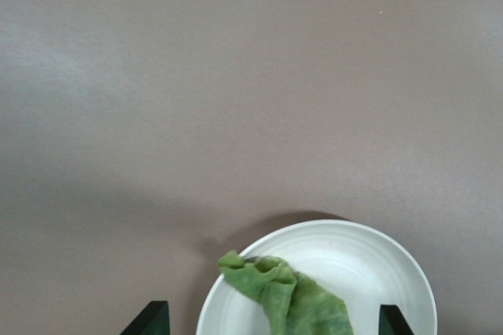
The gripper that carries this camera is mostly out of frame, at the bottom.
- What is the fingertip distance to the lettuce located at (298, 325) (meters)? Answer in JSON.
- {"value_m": 0.137}
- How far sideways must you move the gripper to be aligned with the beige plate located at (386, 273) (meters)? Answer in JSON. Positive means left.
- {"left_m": -0.086}
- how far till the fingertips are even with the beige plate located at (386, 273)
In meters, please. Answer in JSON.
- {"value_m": 0.135}
